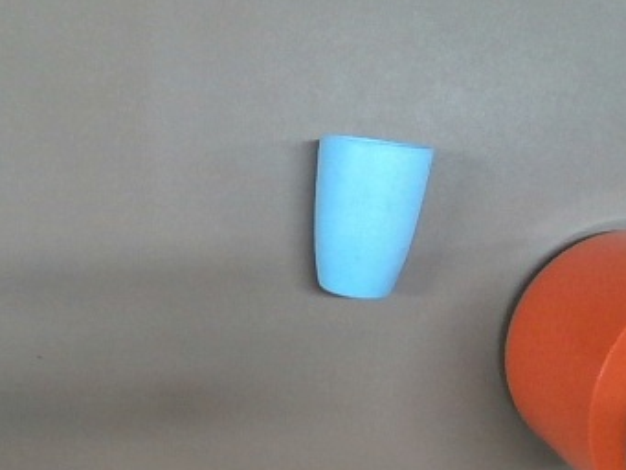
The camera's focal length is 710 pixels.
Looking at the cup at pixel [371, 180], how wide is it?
~7.0 cm
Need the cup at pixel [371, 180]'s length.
~10.9 cm
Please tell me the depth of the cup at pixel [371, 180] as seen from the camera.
~45.6 cm
